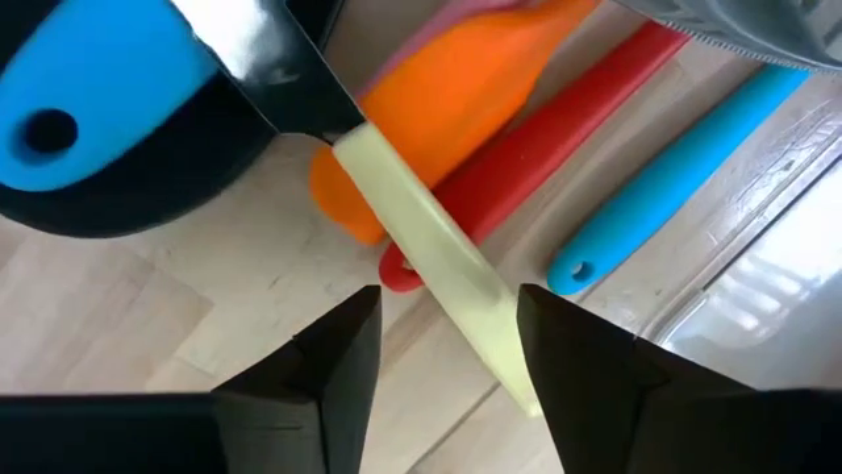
- To line the blue handle at x=655, y=192 up horizontally with the red handle at x=492, y=183 in the image, which way should it slide, right or left?
(1) left
(2) right
- 1
- To grab the pale yellow handle at x=478, y=300 from the side while staying clear of the blue handle at x=655, y=192, approach from its left or right side, camera's view?
(1) right
(2) left
- 2
- Trimming the picture strip by strip from its top, does the red handle at x=492, y=183 survive longer than the pale yellow handle at x=478, y=300?
(1) no
(2) yes
- 1
